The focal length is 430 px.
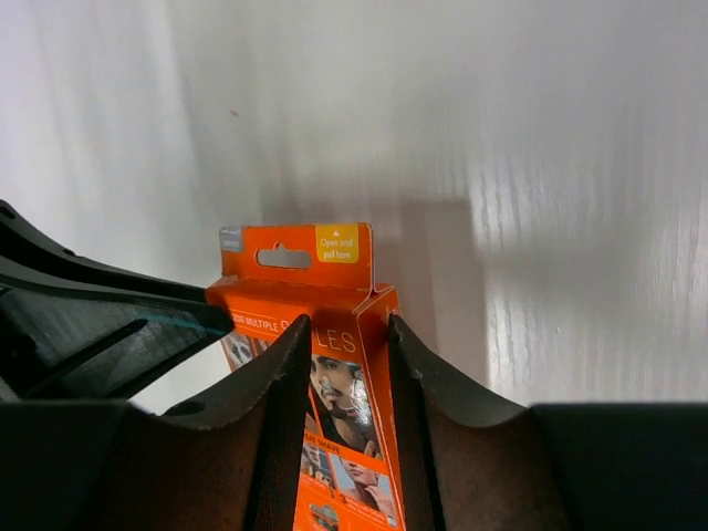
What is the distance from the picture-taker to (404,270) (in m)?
0.192

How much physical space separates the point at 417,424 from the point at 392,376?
49mm

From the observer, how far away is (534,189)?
153mm

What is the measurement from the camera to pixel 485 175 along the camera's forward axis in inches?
6.40

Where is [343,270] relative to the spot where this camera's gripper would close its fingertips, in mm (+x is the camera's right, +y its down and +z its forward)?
(-1, -19, 6)

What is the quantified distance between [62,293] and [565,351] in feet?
0.627

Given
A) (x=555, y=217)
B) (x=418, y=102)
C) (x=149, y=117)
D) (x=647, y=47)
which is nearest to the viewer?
(x=647, y=47)

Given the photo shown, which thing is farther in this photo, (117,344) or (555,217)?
(117,344)

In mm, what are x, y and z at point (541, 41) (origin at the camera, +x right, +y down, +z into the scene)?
(63, -75, 142)

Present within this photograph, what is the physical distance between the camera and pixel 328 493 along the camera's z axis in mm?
202

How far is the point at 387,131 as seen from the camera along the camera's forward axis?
0.599 ft

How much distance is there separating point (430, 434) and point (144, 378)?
0.154m

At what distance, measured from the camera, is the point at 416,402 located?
0.269ft

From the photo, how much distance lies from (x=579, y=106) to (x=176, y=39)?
223 millimetres

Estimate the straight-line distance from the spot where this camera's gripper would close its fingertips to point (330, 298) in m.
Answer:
0.012

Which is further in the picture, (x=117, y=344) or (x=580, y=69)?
(x=117, y=344)

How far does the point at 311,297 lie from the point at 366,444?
2.46 inches

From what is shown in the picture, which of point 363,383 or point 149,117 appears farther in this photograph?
point 149,117

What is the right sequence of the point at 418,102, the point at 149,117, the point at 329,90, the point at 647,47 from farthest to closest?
1. the point at 149,117
2. the point at 329,90
3. the point at 418,102
4. the point at 647,47

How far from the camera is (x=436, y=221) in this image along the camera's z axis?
0.178 metres

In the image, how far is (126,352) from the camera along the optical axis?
17.9cm

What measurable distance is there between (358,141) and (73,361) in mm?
149

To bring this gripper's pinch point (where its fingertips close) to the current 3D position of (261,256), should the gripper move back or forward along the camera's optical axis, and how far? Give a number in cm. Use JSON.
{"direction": "forward", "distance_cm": 3.5}

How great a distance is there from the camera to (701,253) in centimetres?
12.9

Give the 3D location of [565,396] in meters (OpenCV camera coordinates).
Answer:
(0.081, 0.049, 0.162)

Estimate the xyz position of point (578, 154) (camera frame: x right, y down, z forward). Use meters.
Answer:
(0.075, -0.037, 0.143)

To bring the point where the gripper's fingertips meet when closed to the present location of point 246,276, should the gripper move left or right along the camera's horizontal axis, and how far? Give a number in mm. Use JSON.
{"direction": "left", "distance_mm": 45}
